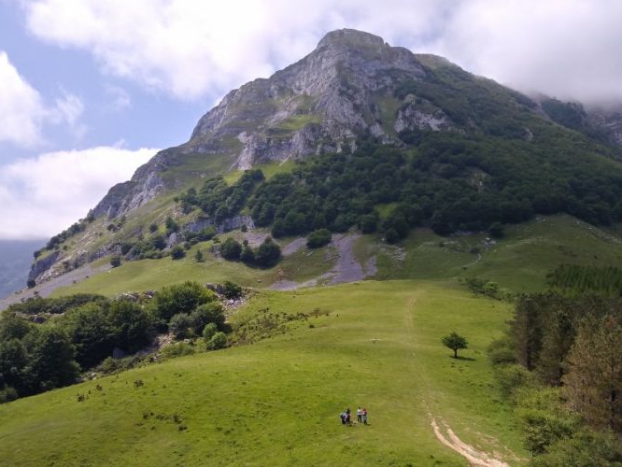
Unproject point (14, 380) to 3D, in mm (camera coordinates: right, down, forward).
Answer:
(-46524, 23170, 68481)

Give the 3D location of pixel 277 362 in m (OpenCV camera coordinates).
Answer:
(-4.42, 17.30, 58.16)

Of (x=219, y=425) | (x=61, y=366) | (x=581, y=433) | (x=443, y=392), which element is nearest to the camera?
(x=581, y=433)

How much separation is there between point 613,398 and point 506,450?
39.0 ft

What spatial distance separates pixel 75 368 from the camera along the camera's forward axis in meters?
76.2

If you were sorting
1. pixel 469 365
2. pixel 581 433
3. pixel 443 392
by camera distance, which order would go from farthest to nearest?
pixel 469 365 > pixel 443 392 > pixel 581 433

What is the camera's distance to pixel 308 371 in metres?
54.9

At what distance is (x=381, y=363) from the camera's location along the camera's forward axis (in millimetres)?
59924

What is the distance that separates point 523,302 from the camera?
201 ft

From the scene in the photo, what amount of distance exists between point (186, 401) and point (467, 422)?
95.4 ft

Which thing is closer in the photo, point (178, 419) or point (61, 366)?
point (178, 419)

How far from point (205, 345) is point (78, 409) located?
3060 centimetres

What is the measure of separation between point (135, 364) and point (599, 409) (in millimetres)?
68279

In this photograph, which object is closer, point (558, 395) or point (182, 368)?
point (558, 395)

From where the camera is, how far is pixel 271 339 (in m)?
73.7

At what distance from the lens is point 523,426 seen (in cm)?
4093

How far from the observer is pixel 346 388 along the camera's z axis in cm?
5007

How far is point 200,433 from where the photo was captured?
135 feet

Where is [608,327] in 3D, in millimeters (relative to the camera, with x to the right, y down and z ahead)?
(31927, 10137, 46927)

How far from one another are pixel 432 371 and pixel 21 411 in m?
49.6

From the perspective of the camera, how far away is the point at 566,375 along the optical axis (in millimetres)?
46228

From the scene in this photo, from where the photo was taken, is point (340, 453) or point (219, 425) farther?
point (219, 425)

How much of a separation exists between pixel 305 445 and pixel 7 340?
2534 inches
